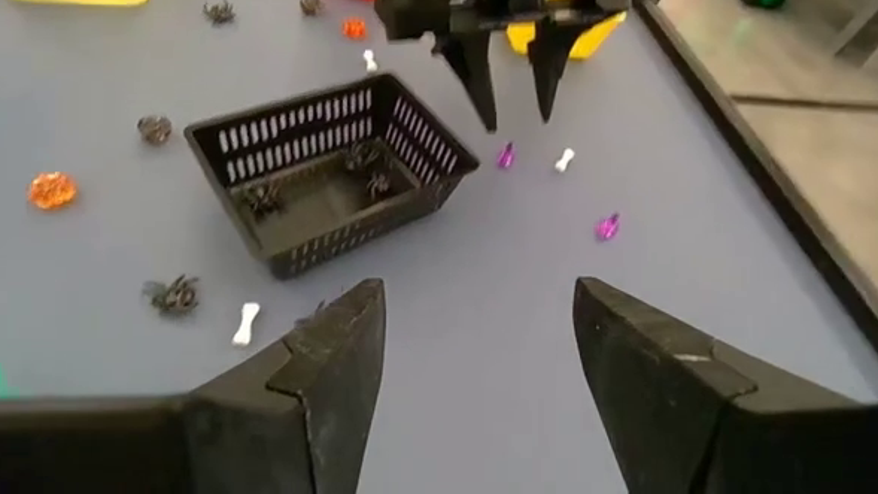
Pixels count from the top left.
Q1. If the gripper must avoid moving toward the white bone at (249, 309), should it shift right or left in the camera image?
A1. right

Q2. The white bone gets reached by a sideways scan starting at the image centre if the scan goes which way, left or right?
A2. left

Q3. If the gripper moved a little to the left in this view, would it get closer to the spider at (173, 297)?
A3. yes

